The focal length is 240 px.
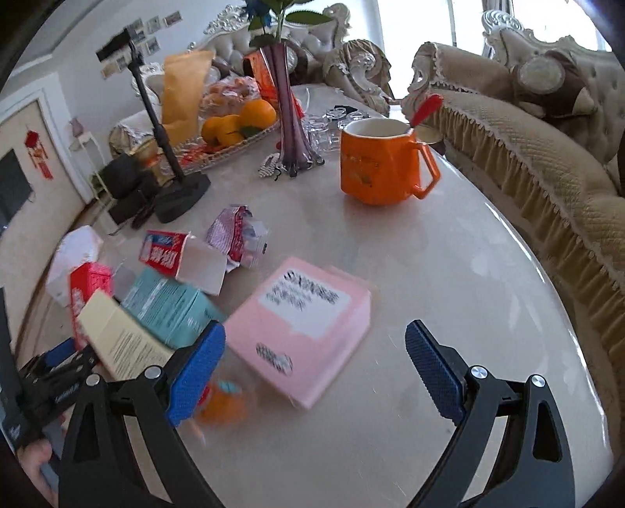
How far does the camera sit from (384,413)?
122mm

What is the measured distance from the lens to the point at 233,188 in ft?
1.139

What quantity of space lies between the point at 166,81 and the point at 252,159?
287 millimetres

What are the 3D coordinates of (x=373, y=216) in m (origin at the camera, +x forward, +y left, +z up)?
(0.246, -0.059, 0.042)

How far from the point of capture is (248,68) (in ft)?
3.893

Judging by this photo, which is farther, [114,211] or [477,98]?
[477,98]

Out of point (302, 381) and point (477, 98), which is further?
point (477, 98)

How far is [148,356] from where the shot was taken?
116 millimetres

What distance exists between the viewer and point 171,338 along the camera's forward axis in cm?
13.0

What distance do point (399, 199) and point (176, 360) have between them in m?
0.234

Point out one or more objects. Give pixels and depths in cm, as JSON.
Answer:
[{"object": "pink box", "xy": [301, 332], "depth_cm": 12.1}]

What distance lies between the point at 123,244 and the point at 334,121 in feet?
1.408

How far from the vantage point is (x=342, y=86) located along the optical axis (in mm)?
962

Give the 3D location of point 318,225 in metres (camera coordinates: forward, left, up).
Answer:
(0.251, -0.001, 0.033)

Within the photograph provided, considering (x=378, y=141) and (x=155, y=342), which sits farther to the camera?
(x=378, y=141)

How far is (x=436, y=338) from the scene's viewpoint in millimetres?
149

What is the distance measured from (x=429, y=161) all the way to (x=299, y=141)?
0.678ft

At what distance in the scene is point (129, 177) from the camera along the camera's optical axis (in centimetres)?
35.0
